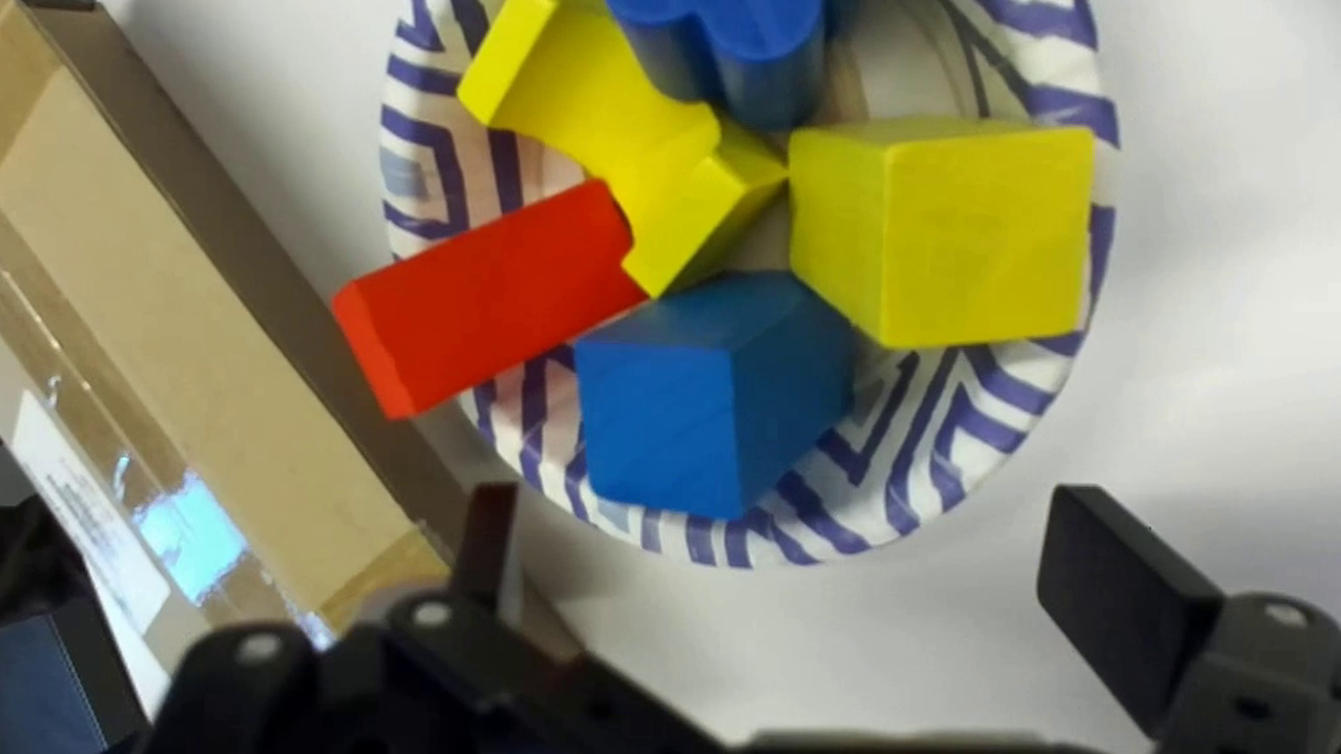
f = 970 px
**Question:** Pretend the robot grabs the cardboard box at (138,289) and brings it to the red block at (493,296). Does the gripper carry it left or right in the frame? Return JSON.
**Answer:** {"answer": "right"}

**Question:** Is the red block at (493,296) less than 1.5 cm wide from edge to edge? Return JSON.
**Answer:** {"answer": false}

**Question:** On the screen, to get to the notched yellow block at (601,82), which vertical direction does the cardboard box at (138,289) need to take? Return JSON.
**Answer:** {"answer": "up"}

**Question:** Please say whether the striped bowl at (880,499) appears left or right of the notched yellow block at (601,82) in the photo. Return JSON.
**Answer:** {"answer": "right"}

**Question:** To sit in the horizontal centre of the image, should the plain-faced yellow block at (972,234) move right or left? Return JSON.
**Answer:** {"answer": "left"}

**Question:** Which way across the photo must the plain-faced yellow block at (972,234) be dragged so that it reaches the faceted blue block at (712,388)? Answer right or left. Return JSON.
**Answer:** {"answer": "left"}

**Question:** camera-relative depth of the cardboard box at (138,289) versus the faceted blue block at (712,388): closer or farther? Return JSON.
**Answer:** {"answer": "farther"}

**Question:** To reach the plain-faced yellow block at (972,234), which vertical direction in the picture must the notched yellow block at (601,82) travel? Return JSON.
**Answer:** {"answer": "down"}

